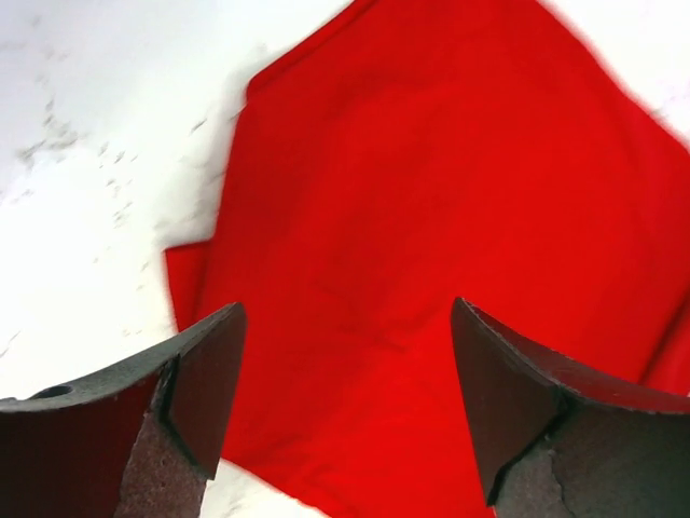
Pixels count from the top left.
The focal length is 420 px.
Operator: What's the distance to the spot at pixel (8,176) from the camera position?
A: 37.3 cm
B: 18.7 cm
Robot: B
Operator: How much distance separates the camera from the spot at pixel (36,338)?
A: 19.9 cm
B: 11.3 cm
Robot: A
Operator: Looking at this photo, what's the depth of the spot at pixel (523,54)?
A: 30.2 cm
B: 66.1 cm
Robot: A
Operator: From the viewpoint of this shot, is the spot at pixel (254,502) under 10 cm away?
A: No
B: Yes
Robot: A
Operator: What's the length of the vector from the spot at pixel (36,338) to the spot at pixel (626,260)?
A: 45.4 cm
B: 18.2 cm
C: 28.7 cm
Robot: A
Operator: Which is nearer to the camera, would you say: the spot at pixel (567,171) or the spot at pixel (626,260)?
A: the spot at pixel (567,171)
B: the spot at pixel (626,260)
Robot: A
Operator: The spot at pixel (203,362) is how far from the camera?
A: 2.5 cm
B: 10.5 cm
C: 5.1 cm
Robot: B
